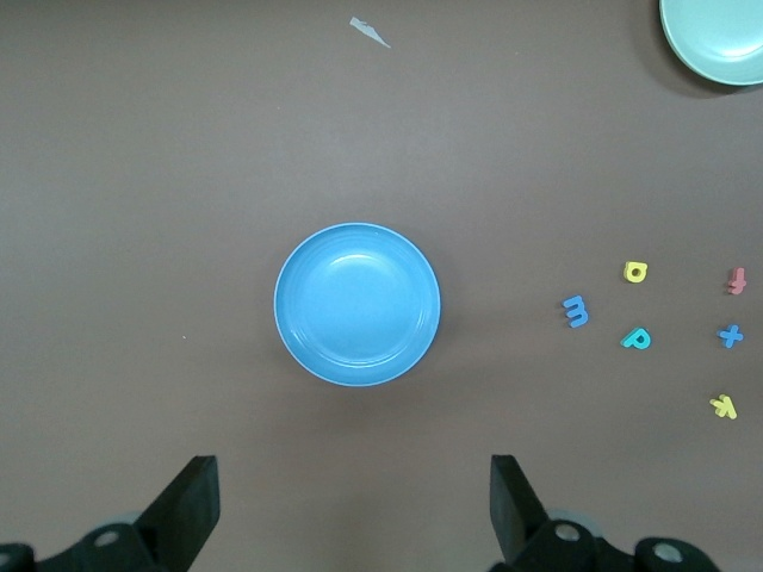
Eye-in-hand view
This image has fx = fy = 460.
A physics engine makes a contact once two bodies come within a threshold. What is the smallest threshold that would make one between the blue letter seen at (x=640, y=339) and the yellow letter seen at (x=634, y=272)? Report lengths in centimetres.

5.7

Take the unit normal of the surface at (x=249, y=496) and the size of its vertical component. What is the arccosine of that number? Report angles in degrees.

0

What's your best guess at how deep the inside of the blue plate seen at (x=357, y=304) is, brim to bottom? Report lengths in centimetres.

1.8

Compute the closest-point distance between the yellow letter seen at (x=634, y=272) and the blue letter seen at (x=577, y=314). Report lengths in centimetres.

6.0

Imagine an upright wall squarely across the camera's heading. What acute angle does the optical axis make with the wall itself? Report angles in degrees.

7

